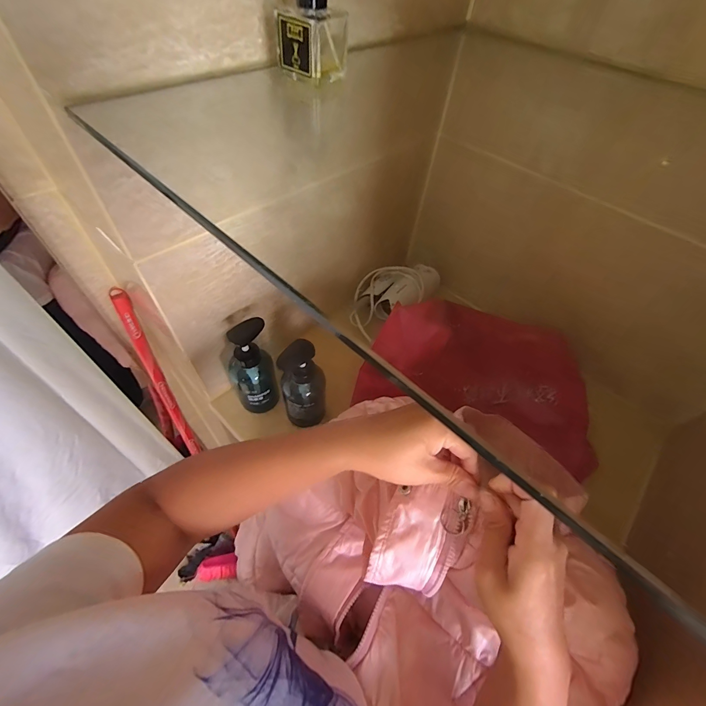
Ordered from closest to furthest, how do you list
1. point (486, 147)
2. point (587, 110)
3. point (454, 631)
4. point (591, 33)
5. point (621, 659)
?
point (621, 659) → point (454, 631) → point (591, 33) → point (587, 110) → point (486, 147)

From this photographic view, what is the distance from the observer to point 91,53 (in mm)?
230

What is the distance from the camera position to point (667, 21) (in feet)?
1.189

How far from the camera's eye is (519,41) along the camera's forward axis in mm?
446

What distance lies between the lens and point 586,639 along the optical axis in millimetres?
283

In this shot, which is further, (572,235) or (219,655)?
(572,235)

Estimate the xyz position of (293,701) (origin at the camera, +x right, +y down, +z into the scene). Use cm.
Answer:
(-4.0, 23.4, 22.5)

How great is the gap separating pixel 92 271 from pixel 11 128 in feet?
0.597

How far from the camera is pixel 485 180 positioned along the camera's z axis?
1.966 ft

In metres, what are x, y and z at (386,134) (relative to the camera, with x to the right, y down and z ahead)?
(0.048, -0.313, 0.482)

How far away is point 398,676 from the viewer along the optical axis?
1.093 feet

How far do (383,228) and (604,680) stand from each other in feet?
2.132

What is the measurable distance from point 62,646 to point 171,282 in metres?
0.313

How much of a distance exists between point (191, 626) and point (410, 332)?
37.6cm

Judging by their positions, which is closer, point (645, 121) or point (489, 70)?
point (645, 121)

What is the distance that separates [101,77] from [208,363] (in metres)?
0.341

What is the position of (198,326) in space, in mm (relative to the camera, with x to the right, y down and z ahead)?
(-204, -35, 444)

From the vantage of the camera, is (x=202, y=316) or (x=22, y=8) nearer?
(x=22, y=8)

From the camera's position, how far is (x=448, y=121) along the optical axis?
55.9 cm

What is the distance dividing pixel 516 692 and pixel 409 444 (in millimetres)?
177

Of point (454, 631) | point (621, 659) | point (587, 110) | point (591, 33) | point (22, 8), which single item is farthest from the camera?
point (587, 110)

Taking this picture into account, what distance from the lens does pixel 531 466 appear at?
1.401ft

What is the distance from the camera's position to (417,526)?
0.290 m
